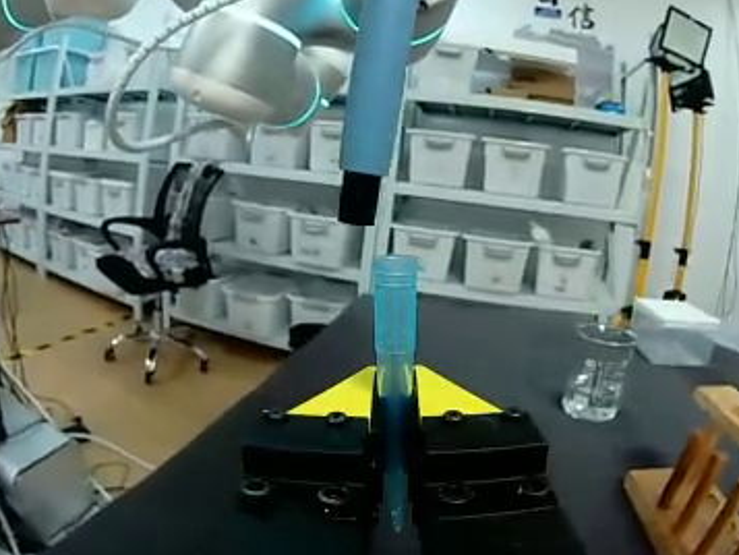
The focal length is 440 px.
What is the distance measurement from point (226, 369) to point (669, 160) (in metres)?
2.538

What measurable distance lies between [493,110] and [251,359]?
1.689 meters

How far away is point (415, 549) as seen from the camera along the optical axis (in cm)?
21.3

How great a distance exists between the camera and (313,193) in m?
2.342

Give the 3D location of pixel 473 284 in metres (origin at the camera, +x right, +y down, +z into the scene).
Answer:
(0.441, 0.036, 1.842)

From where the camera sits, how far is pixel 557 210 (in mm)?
1711

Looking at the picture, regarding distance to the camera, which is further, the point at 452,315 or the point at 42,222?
the point at 42,222

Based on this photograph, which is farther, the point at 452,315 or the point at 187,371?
the point at 187,371

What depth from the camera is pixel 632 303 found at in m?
1.639

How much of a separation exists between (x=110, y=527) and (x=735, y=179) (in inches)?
112.97

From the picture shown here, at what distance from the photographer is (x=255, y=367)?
82.03 inches

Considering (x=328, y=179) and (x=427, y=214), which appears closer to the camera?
(x=328, y=179)

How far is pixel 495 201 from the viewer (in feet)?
5.795

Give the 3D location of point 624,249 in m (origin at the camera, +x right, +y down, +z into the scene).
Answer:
(1.308, -0.108, 1.983)

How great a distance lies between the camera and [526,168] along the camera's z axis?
1.713 metres

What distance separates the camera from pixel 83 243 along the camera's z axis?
2.461 m

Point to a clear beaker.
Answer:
[597,373]

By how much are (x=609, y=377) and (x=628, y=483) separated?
11.6 cm
